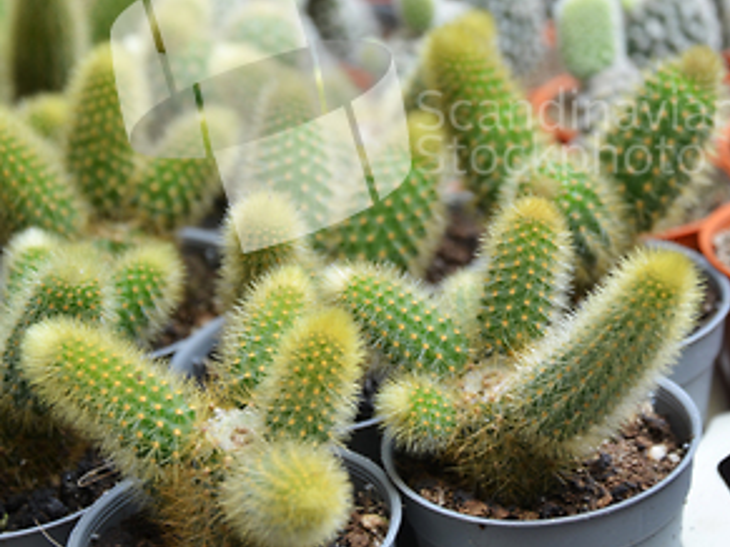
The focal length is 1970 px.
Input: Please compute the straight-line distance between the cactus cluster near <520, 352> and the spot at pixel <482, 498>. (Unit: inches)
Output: Just about 1.0 inches.
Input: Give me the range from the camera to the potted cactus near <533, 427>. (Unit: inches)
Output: 13.1 inches.
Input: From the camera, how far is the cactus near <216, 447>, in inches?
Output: Depth: 13.0 inches.
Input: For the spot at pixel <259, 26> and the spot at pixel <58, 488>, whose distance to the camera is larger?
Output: I think the spot at pixel <259, 26>.
